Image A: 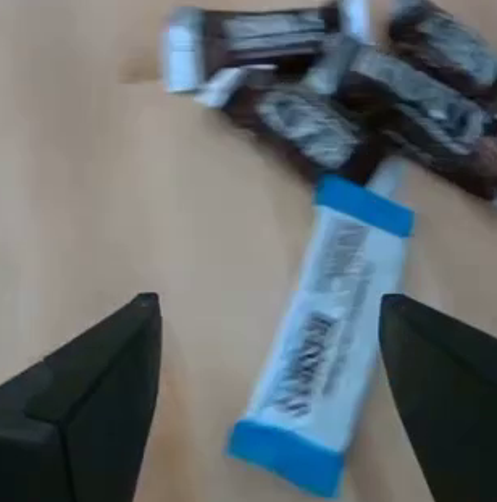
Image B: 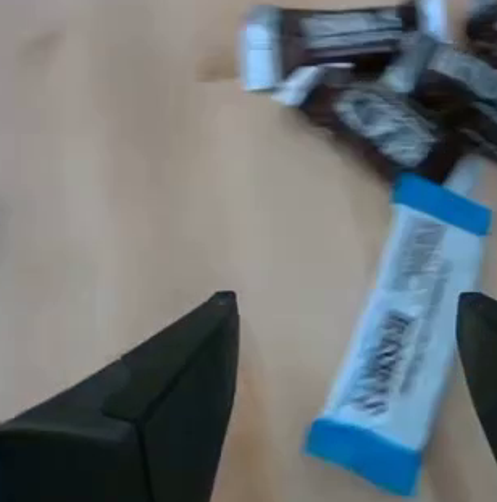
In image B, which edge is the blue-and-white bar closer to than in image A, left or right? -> Right.
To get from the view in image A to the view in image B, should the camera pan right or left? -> Left.
